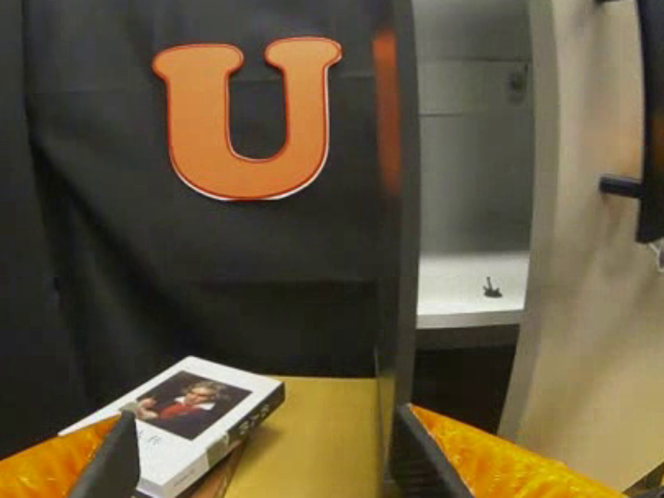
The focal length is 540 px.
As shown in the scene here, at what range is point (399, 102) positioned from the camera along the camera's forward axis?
1.090ft

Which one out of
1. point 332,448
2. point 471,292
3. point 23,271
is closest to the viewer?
point 471,292

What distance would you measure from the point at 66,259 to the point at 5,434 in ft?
1.27

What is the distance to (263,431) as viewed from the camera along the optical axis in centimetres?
68.7

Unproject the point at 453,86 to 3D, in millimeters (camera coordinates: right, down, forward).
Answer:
(149, -216, 586)

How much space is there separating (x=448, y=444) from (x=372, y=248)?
67.8cm

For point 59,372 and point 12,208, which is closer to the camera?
point 12,208

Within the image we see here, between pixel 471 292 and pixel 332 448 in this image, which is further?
pixel 332 448

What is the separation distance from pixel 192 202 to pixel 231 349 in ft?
0.95

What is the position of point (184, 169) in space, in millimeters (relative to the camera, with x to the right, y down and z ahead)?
(-230, -139, 787)

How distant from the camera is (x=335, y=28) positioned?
73.6 centimetres

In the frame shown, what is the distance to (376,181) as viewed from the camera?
78.4cm

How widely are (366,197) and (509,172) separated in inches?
9.51

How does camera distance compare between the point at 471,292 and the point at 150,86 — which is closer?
the point at 471,292

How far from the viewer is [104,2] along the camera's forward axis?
0.72 m

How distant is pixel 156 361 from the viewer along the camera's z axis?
877mm

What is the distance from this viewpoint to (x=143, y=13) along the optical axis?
73.3 centimetres

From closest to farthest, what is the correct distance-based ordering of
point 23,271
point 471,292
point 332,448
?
point 471,292
point 332,448
point 23,271

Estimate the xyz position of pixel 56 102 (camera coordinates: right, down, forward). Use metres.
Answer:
(-0.453, -0.268, 0.748)

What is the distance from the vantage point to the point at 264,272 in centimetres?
81.9

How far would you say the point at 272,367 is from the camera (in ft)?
2.83

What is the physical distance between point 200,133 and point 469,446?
2.420 ft

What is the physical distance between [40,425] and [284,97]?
784mm
